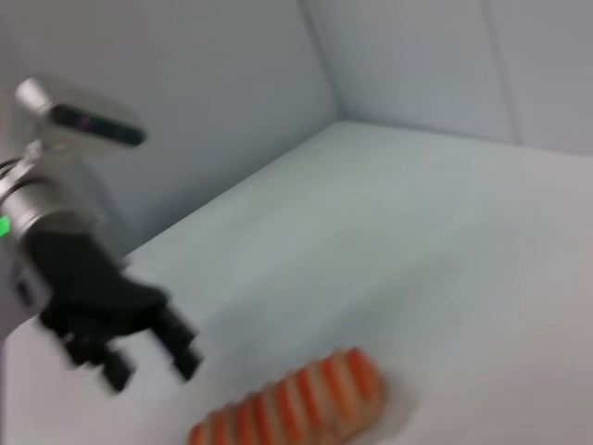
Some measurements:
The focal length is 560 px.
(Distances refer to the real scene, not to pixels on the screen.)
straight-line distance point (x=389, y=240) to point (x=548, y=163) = 0.168 metres
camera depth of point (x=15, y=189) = 0.418 metres
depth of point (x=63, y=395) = 0.580 metres
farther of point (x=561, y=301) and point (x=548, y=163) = Point (x=548, y=163)
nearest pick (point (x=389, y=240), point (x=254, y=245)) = Point (x=389, y=240)
